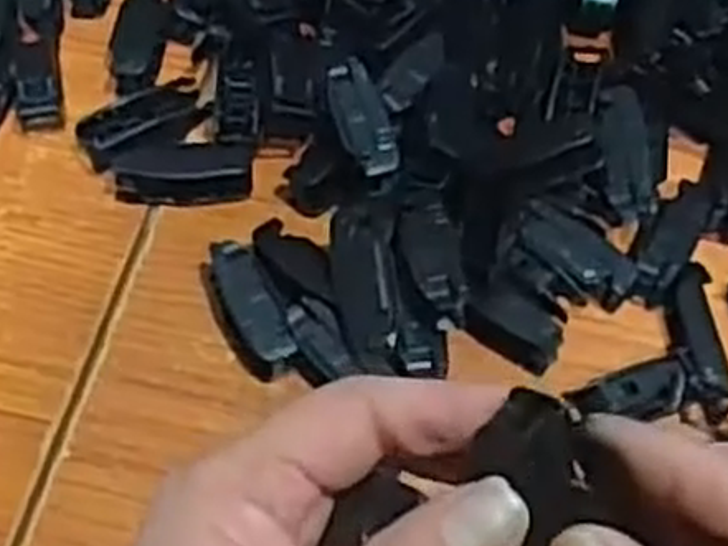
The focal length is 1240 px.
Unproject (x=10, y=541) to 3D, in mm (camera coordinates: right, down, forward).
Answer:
(-108, 82, 380)

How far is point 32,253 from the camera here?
436 mm

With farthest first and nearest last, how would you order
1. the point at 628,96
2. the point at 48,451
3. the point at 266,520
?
the point at 628,96
the point at 48,451
the point at 266,520

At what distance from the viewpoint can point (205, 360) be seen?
1.366ft

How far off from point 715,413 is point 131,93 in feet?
0.780

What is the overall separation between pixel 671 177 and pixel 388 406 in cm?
21.4

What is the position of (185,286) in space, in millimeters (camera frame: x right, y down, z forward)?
(-62, 5, 429)

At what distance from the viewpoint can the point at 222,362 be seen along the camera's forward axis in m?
0.416

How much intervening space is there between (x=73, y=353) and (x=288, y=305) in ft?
0.241

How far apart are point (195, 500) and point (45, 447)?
0.141 m

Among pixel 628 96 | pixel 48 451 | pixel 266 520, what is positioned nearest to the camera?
pixel 266 520

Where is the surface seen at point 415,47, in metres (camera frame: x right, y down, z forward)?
(0.019, -0.085, 0.464)

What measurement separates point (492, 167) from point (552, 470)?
16.6 centimetres

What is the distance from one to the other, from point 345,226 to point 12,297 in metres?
0.118

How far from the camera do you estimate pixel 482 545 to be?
0.894ft

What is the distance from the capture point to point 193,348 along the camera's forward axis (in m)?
0.418

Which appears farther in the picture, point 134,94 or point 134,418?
point 134,94

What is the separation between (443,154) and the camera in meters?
0.412

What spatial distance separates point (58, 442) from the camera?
39.8cm

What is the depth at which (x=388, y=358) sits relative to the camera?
0.406 meters

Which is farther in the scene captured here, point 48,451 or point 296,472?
point 48,451

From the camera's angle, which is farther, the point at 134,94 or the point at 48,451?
the point at 134,94

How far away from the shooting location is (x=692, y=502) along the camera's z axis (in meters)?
0.261
